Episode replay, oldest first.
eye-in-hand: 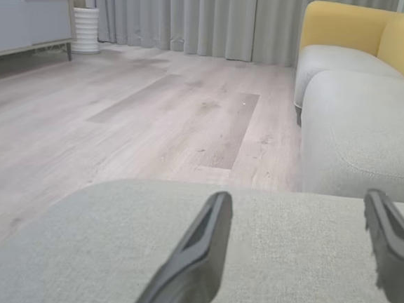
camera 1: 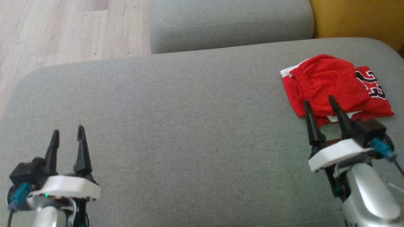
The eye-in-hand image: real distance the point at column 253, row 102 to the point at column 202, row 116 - 0.5 m
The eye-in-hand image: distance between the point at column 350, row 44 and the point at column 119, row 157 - 2.1 m
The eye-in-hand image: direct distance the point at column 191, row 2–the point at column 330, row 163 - 3.4 m
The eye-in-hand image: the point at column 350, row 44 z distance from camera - 2.6 m
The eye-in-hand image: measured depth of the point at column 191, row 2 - 3.7 m
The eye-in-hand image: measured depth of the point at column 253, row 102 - 2.2 m
